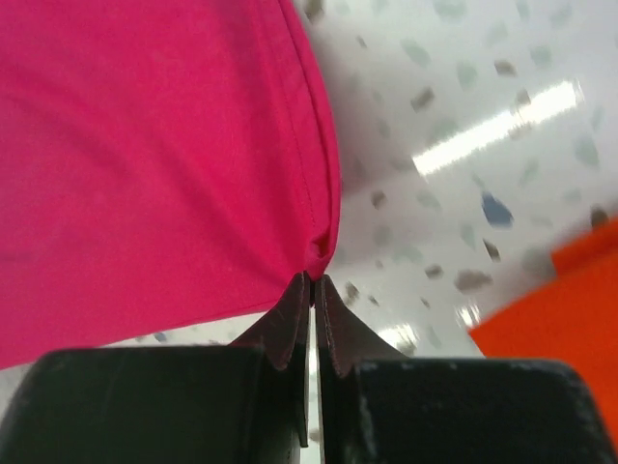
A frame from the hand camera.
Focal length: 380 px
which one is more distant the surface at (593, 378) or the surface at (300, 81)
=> the surface at (300, 81)
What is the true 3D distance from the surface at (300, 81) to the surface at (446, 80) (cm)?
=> 9 cm
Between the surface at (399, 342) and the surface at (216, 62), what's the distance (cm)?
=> 22 cm
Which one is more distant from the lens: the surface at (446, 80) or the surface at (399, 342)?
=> the surface at (399, 342)
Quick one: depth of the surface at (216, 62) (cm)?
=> 24 cm
